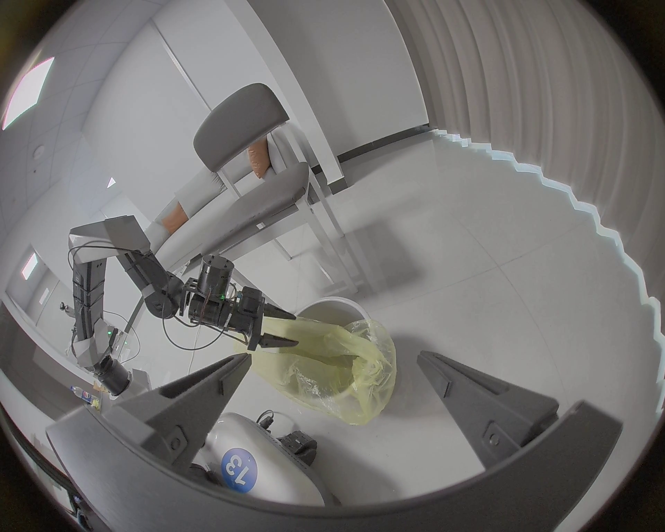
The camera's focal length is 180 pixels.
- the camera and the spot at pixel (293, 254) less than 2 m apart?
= Yes.
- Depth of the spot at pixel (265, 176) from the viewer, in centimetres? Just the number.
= 115.2
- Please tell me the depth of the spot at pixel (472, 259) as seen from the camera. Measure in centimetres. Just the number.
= 54.0
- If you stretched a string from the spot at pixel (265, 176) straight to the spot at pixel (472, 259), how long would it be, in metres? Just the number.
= 1.307
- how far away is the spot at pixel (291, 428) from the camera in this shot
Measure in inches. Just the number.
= 17.2
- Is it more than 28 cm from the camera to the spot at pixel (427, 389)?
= Yes.
